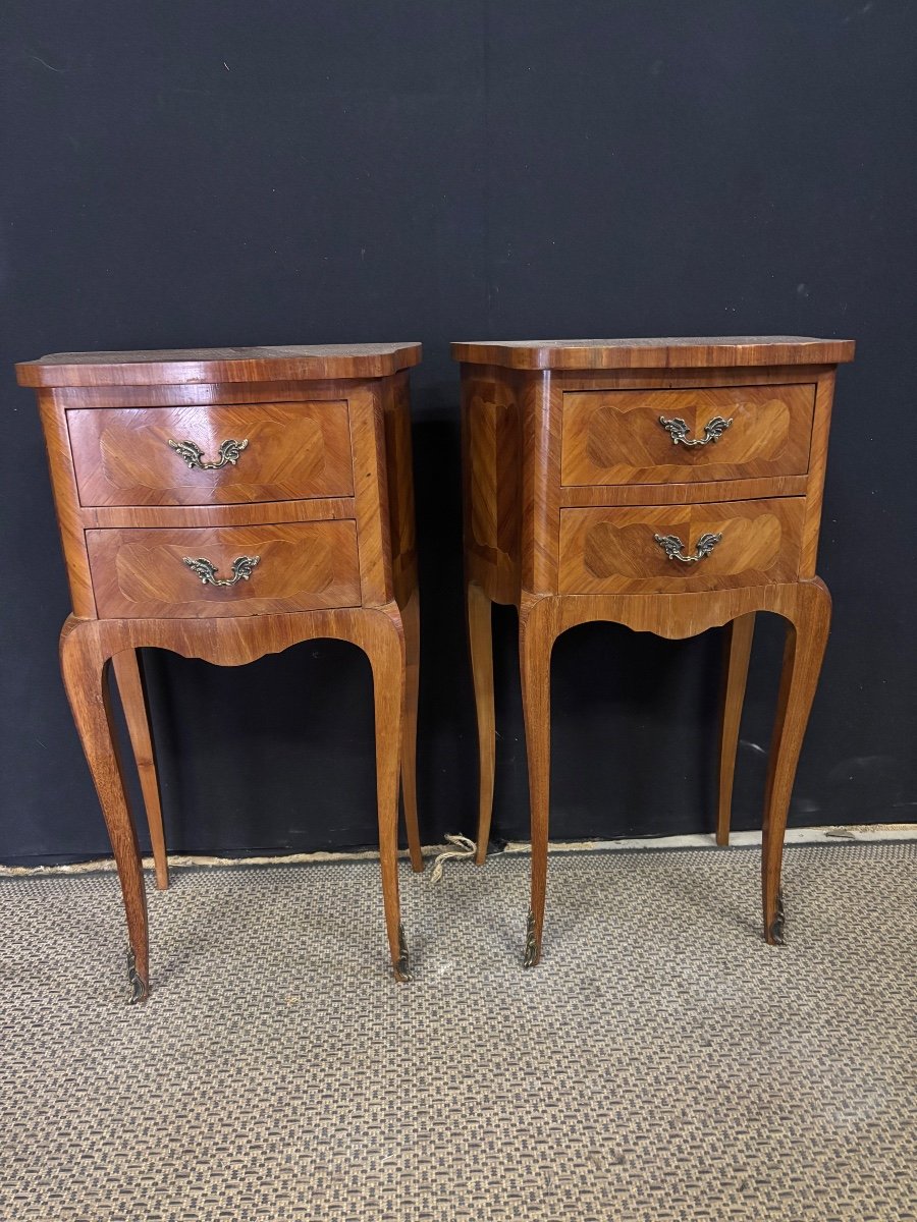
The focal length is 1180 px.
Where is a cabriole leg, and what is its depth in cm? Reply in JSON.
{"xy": [105, 778], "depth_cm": 133.6}
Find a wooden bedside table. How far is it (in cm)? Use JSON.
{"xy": [231, 549], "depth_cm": 123.9}
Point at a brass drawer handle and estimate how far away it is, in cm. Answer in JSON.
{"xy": [684, 440], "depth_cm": 125.0}
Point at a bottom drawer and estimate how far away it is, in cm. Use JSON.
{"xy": [220, 560], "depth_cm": 124.4}
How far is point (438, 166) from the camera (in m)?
1.467
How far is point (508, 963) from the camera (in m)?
1.453
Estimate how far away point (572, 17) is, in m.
1.427
